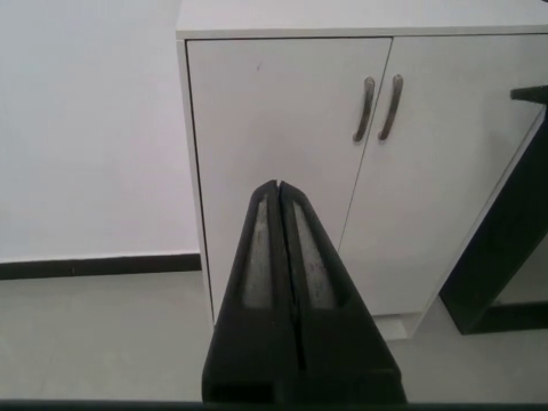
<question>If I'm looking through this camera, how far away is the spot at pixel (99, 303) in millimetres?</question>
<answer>961 millimeters.</answer>
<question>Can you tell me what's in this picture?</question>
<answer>A black gripper points toward a white two-door cabinet standing against a pale wall on a light floor, with part of a dark frame at the right.</answer>
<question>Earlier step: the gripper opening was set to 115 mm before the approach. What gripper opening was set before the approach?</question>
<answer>The gripper opening was set to 115 mm.</answer>
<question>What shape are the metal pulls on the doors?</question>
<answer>Slightly curved bars</answer>
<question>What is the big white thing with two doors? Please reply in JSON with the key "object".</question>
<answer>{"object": "cabinet"}</answer>
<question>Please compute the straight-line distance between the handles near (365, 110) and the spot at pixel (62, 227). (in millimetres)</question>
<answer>788 millimeters.</answer>
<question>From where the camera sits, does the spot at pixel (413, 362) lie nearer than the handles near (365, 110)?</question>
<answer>No.</answer>
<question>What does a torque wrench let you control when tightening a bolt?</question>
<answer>It lets you control how much twisting force is applied to the bolt.</answer>
